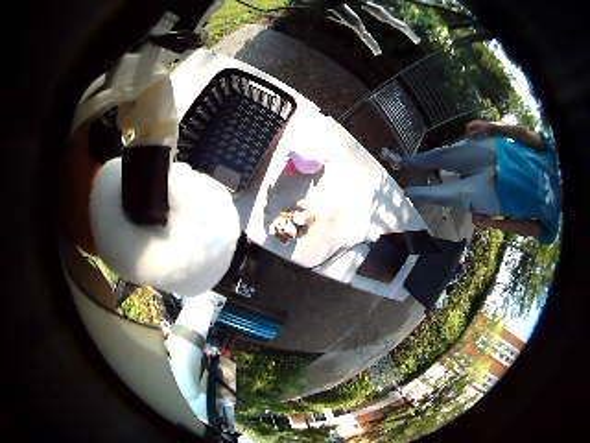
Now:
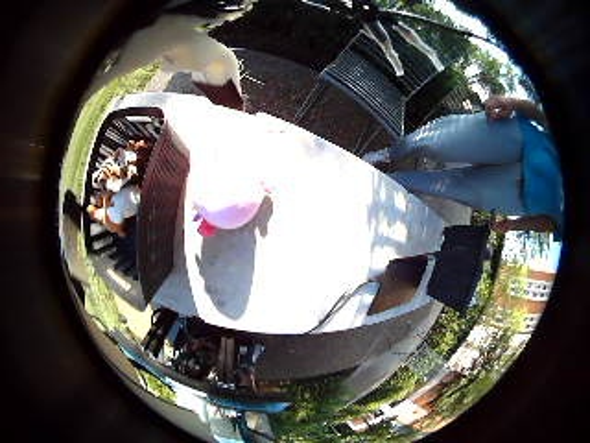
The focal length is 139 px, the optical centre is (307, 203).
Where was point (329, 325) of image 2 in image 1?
[329, 268]
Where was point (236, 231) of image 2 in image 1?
[301, 177]
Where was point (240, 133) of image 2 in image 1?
[317, 125]
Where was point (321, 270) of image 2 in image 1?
[338, 219]
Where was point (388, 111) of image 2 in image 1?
[408, 138]
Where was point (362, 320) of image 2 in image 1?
[350, 277]
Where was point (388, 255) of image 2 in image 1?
[380, 232]
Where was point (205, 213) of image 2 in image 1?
[297, 159]
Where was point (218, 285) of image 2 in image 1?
[276, 208]
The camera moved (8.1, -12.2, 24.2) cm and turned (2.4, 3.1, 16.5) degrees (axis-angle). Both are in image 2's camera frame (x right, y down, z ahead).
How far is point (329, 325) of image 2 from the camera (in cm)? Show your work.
In image 1: (329, 268)
Lens distortion: too large to triangulate
Depth ≈ 38.5 cm
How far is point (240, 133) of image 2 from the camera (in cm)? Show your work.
In image 1: (317, 125)
Lens distortion: too large to triangulate
Depth ≈ 28.6 cm
